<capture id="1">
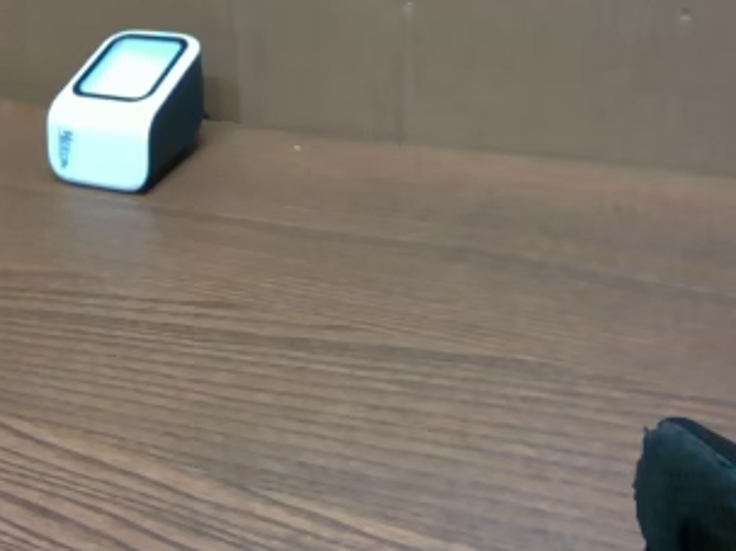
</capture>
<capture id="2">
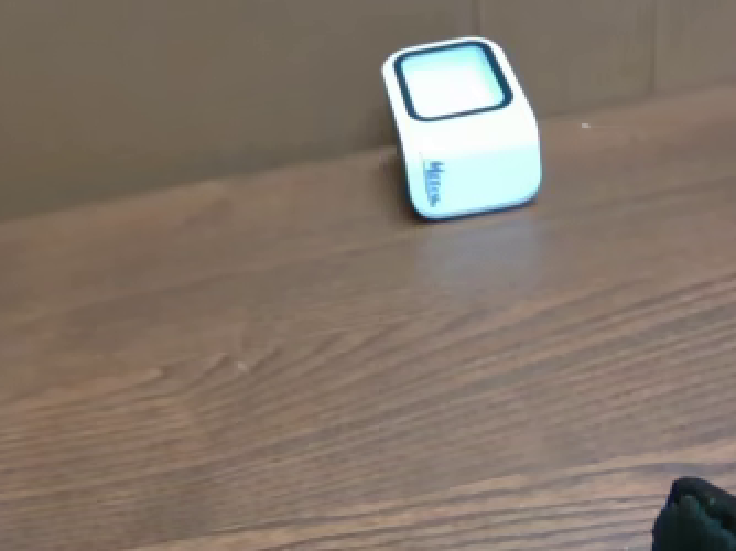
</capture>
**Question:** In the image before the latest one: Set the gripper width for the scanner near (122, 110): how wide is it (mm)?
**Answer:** About 121 millimetres across.

